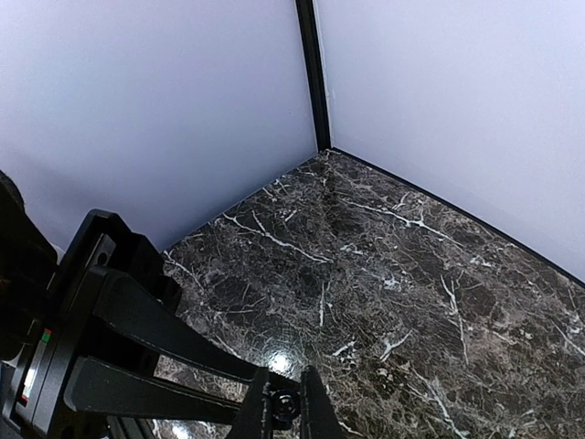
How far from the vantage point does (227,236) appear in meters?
0.66

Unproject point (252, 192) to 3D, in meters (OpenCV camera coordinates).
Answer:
(-0.082, -0.073, 0.820)

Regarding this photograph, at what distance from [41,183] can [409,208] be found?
74.3 centimetres

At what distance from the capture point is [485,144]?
19.64 inches

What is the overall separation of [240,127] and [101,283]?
656 mm

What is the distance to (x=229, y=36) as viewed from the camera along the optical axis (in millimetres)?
581

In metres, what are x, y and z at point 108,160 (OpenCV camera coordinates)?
(-0.342, -0.117, 0.538)

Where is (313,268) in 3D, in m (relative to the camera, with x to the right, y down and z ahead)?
(0.055, 0.087, 0.564)

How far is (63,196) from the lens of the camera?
503 mm

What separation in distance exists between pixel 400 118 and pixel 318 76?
25.5 centimetres

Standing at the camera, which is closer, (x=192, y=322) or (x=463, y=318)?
(x=463, y=318)

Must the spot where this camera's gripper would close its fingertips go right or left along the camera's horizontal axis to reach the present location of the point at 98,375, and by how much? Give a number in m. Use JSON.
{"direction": "left", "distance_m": 0.061}

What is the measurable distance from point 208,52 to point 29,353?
632mm

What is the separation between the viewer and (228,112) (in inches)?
26.39

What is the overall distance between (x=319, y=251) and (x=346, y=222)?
3.68 inches

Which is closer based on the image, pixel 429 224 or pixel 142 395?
pixel 142 395

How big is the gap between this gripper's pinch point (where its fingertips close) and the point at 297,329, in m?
0.41

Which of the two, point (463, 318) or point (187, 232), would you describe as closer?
point (463, 318)

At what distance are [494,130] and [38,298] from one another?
0.64m

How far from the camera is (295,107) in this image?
2.599ft

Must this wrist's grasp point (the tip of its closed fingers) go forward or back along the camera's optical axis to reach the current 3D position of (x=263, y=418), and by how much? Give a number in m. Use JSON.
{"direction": "back", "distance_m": 0.029}

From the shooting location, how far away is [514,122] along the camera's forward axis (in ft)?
1.40

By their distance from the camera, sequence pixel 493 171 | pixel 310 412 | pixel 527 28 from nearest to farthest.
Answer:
pixel 310 412
pixel 527 28
pixel 493 171

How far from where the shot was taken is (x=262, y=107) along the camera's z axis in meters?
0.72

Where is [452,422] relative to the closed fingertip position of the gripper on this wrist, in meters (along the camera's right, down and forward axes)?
(0.230, 0.224, 0.229)

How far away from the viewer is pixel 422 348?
1.362 feet

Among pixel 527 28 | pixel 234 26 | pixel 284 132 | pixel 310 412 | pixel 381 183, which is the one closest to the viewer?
pixel 310 412
